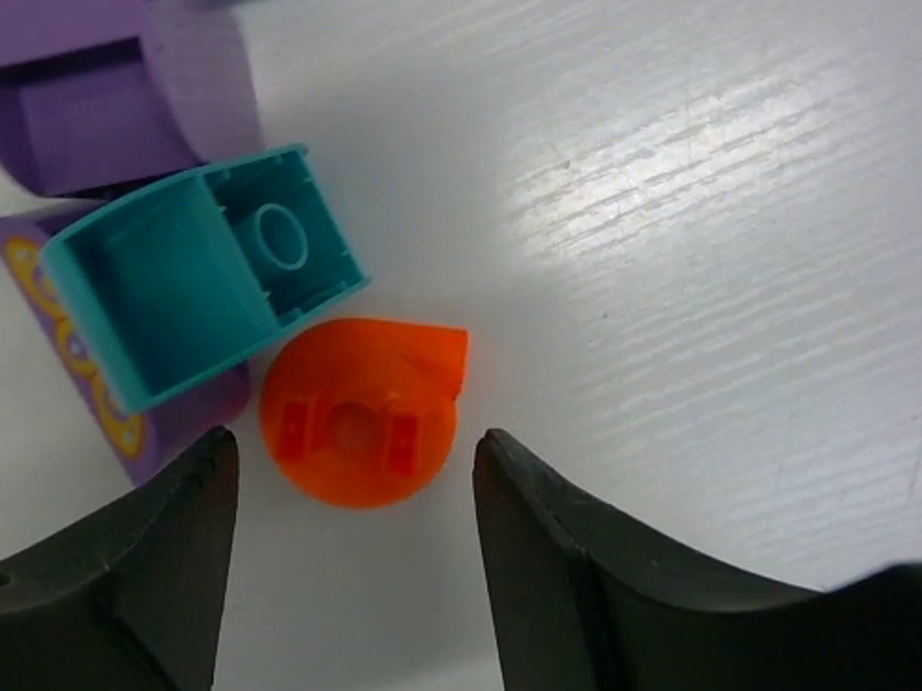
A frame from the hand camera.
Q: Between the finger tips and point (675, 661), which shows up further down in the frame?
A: Point (675, 661).
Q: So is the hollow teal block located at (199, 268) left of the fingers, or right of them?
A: Left.
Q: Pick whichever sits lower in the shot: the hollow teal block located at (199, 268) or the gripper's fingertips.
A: The gripper's fingertips.
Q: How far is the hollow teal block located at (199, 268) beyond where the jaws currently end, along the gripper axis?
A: Around 0.8 cm.
